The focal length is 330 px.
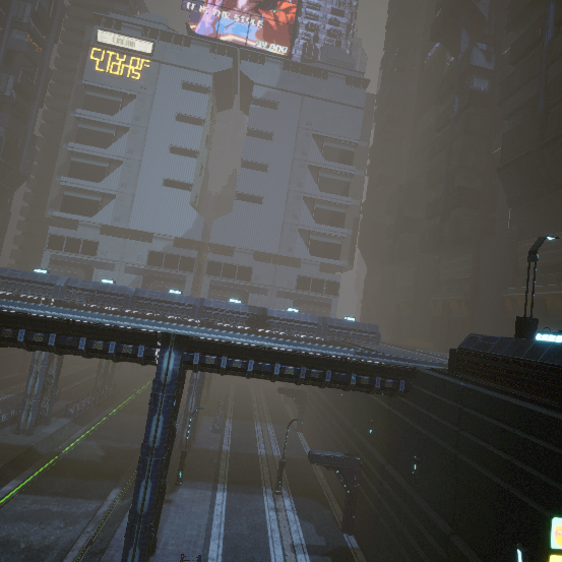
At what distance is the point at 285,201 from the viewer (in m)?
58.6

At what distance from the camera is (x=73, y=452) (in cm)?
2862

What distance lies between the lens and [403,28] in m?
64.5

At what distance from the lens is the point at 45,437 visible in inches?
1116

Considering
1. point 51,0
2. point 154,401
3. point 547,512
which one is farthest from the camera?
point 51,0

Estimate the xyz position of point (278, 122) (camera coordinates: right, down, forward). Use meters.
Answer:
(-0.34, -28.91, 59.77)

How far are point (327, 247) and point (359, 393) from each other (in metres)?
38.4

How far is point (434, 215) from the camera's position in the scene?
132 ft

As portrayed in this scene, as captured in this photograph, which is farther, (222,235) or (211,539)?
(222,235)

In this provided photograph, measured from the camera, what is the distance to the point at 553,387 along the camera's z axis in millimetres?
10290

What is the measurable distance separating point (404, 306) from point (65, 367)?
2150 inches

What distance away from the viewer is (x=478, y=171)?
120 feet

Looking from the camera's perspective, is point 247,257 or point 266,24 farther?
point 266,24

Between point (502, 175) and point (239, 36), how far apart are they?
54.1 metres

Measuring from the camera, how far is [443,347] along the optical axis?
123 ft

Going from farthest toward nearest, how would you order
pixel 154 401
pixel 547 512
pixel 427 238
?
pixel 427 238 > pixel 154 401 > pixel 547 512

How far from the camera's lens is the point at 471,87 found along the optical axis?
123 feet

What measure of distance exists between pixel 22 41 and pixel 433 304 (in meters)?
71.6

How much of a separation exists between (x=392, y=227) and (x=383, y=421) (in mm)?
37652

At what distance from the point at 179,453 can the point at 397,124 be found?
212 ft

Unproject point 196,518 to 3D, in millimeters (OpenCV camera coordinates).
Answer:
(-5381, 15200, 20594)

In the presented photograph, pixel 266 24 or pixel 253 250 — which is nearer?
pixel 253 250

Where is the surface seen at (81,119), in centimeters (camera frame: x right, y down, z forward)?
(-3400, -2759, 5614)
